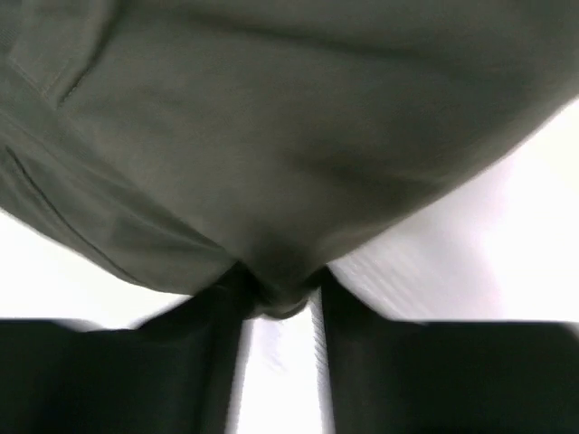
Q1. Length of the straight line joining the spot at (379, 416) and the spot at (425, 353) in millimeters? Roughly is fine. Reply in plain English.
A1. Around 13 mm, point to point.

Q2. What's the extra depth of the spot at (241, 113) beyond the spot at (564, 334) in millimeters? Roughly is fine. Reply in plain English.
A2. Something like 96 mm.

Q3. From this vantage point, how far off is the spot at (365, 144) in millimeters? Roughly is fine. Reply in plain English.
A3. Around 128 mm.

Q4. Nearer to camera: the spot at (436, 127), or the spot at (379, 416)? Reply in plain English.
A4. The spot at (379, 416) is closer to the camera.

